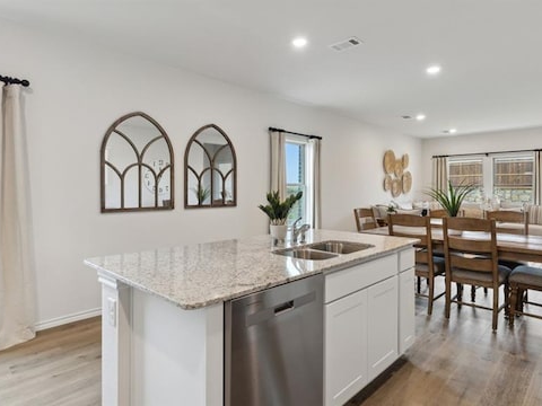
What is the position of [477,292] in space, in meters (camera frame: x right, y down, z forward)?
(2.44, 1.07, 4.43)

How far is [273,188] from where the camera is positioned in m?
5.19

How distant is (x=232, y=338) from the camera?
1409 millimetres

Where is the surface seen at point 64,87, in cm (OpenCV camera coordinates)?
(-184, -103, 319)

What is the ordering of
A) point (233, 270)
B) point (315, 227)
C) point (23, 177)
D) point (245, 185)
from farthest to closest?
point (315, 227) → point (245, 185) → point (23, 177) → point (233, 270)

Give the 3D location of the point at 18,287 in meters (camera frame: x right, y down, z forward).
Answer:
(-2.02, 0.67, 2.85)

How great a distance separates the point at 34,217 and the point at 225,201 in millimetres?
2125

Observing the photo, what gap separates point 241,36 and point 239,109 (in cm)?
154

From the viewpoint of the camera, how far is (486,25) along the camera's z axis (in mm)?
3092

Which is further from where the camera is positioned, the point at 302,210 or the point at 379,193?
the point at 379,193

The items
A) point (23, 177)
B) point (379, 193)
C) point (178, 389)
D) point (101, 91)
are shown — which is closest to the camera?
point (178, 389)

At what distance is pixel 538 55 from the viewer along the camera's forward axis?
3.79 meters

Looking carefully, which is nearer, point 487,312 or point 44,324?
point 44,324

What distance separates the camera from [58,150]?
10.4 feet

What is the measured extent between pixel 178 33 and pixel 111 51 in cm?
80

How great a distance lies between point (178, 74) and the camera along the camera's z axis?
13.4ft

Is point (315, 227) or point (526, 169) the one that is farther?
point (526, 169)

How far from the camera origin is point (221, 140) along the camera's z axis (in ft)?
14.9

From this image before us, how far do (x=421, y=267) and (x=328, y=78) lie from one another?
8.05 feet

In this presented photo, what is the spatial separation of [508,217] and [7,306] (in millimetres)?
4946

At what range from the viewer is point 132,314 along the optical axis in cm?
169

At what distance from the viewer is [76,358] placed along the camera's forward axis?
262 centimetres

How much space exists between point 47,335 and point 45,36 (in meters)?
2.55
